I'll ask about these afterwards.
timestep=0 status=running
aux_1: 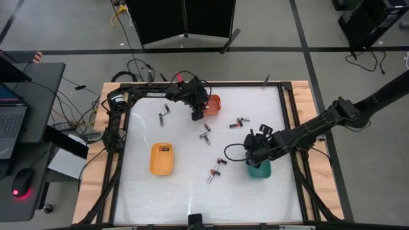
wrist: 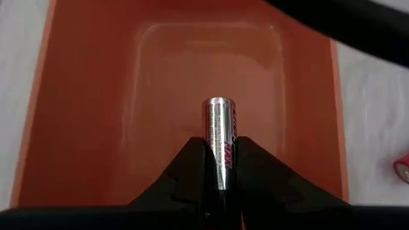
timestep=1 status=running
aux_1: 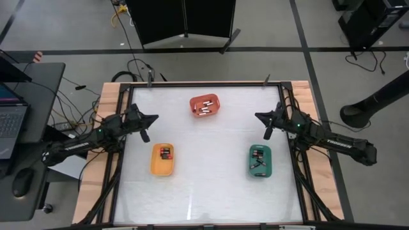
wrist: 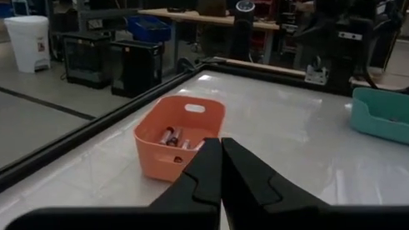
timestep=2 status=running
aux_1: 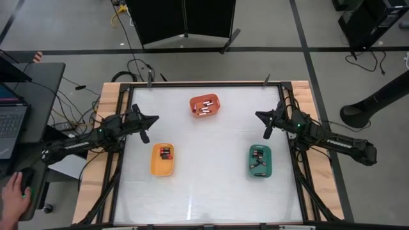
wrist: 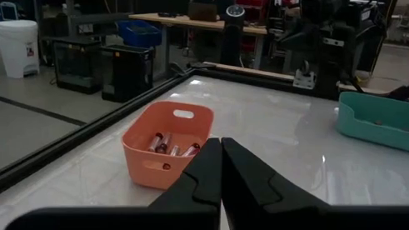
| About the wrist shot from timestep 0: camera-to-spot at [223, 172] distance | 9.3 centimetres |
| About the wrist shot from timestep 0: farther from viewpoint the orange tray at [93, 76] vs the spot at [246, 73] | the spot at [246, 73] |
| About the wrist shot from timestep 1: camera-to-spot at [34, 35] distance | 303.5 centimetres |
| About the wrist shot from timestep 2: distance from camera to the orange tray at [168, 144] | 42.9 centimetres |
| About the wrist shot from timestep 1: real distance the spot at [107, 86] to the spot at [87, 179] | 277.3 centimetres |
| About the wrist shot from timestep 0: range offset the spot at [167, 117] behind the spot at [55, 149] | 4.8 centimetres |
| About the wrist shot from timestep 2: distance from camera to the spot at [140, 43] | 352.4 centimetres |
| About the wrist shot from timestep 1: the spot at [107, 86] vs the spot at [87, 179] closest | the spot at [87, 179] |
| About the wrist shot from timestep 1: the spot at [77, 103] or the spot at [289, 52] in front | the spot at [77, 103] |
